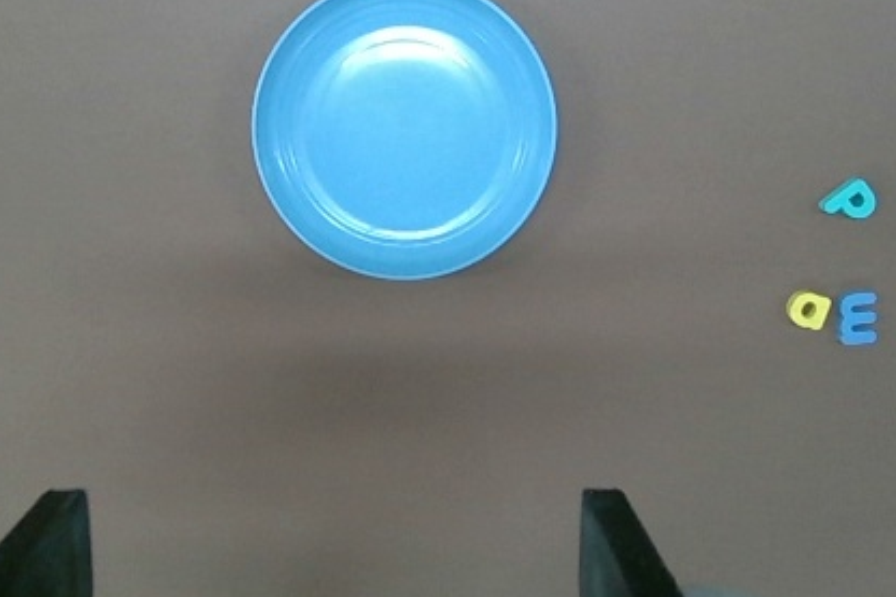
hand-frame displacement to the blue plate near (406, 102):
right 0.020 m, up 0.087 m and forward 0.401 m
